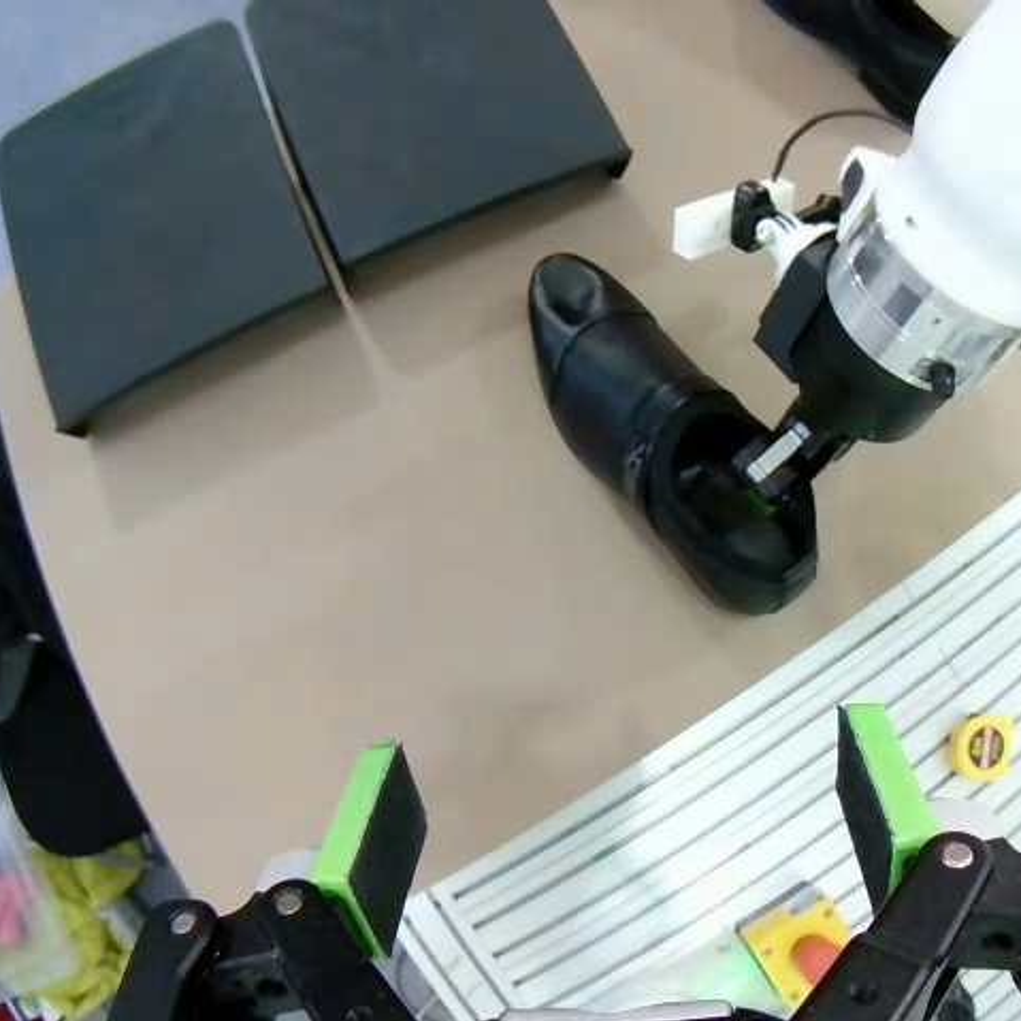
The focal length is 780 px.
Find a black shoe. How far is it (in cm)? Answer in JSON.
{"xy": [642, 416], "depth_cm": 44.3}
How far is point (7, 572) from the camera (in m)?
0.757
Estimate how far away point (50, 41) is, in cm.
132.1
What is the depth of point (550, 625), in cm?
49.0
